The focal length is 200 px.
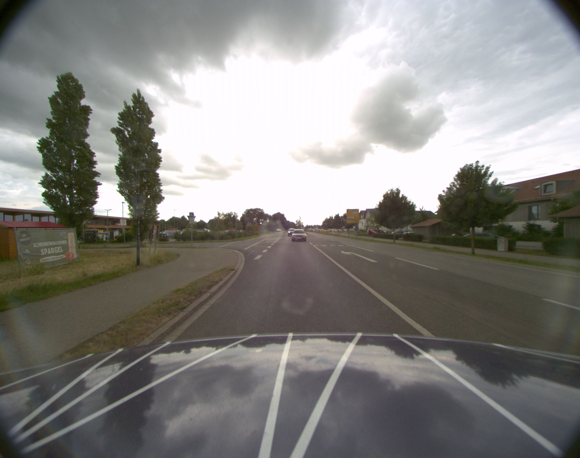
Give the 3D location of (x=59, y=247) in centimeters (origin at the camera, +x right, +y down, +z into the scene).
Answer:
(-1133, 79, 995)

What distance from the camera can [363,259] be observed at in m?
10.2

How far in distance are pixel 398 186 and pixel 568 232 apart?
15.1m

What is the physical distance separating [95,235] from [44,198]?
12.1 meters

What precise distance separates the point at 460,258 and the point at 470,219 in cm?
573

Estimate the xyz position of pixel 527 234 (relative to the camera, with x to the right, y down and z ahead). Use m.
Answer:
(33.02, 0.38, 28.40)

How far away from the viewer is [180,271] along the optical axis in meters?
8.26

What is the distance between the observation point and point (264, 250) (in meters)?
15.3

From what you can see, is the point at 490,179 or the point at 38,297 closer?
the point at 38,297

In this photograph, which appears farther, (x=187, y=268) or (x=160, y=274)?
(x=187, y=268)

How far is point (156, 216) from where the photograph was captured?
66.2 ft

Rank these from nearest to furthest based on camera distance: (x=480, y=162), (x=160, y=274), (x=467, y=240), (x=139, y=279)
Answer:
(x=139, y=279) → (x=160, y=274) → (x=480, y=162) → (x=467, y=240)

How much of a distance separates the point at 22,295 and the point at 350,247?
16060 millimetres

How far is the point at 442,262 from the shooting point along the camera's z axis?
29.6ft

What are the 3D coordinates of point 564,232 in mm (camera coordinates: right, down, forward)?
(20193, 53, 15034)

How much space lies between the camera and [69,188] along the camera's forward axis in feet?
65.8

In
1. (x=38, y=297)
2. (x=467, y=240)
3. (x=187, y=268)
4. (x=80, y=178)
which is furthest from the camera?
(x=467, y=240)

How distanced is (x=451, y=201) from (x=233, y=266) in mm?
15605

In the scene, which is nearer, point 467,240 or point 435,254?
point 435,254

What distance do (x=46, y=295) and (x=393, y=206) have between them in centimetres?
2814

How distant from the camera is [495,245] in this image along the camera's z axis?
19.2 m

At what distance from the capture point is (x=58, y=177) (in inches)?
802

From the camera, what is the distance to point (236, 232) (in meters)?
35.1
